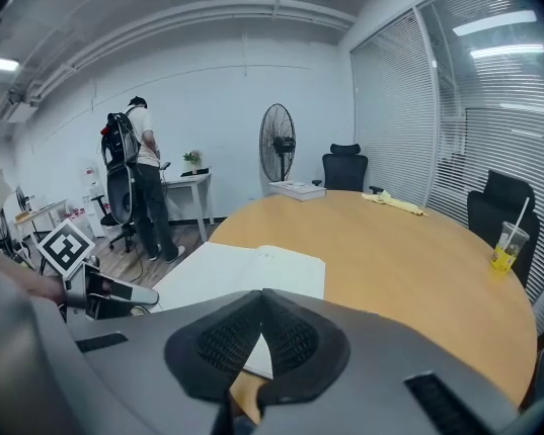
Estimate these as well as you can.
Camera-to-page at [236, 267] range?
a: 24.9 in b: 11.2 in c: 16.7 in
b
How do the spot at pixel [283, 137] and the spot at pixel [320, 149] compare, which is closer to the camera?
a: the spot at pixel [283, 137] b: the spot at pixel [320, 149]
a
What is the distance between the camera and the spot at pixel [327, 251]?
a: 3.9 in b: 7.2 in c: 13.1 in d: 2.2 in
c
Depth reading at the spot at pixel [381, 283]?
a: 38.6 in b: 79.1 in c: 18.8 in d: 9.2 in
d
